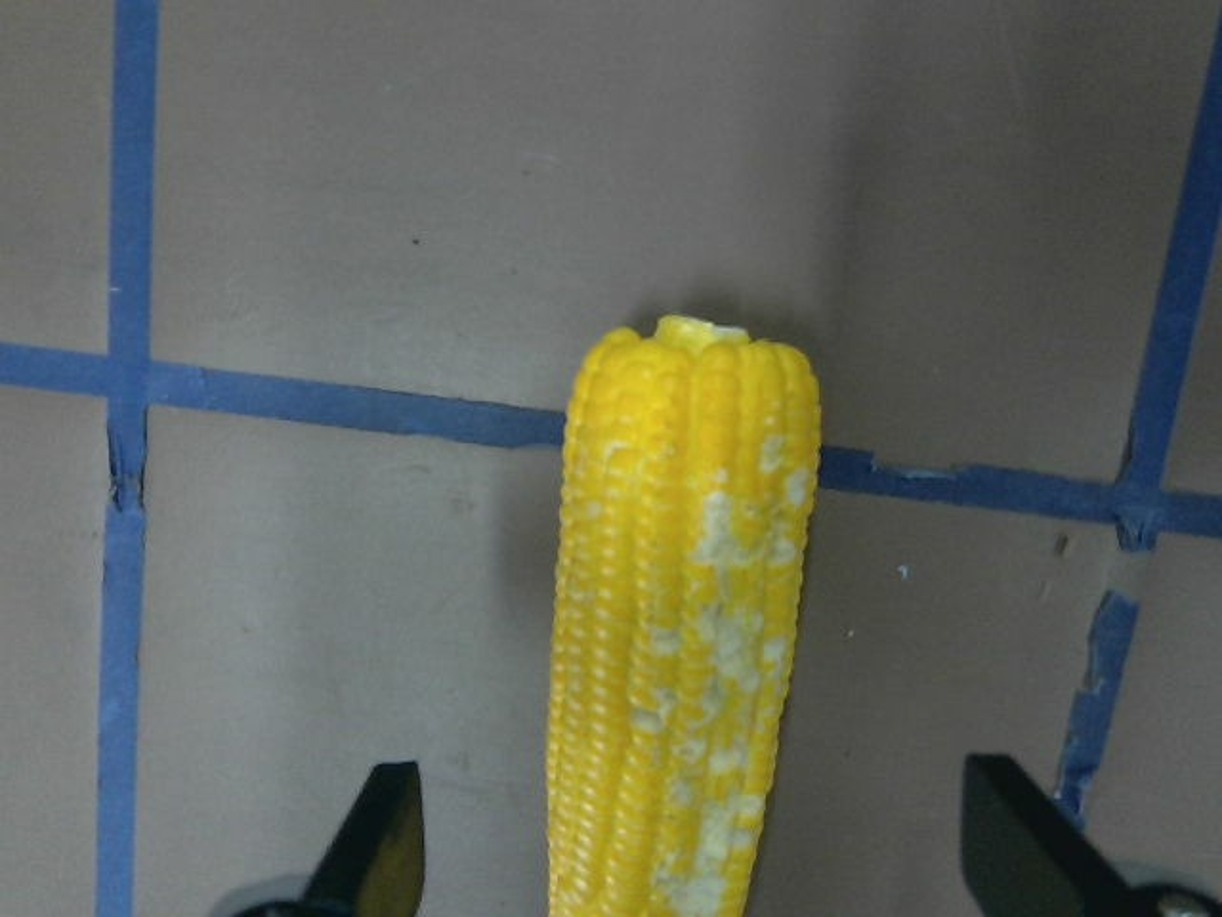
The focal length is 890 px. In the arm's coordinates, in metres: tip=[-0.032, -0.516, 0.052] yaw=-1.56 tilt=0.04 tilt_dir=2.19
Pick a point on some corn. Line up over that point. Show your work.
Corn: pixel (694, 419)
Where the gripper would land: (683, 756)
Offset right in the image ≈ 0.003 m
Offset up in the image ≈ 0.065 m
Image right, in the arm's axes = (cos(yaw), sin(yaw)) = (cos(-1.56), sin(-1.56)) = (0.011, -1.000)
Image up, in the arm's axes = (-sin(yaw), cos(yaw)) = (1.000, 0.011)
Move = offset right · image right + offset up · image up = 0.003 · (0.011, -1.000) + 0.065 · (1.000, 0.011) = (0.065, -0.002) m
New position = tip + move = (-0.032, -0.516) + (0.065, -0.002) = (0.033, -0.518) m
Distance to move = √(0.065² + (-0.002)²) = 0.065 m
Lined up before the move (within 0.02 m)? 0.065 ≥ 0.02, so no
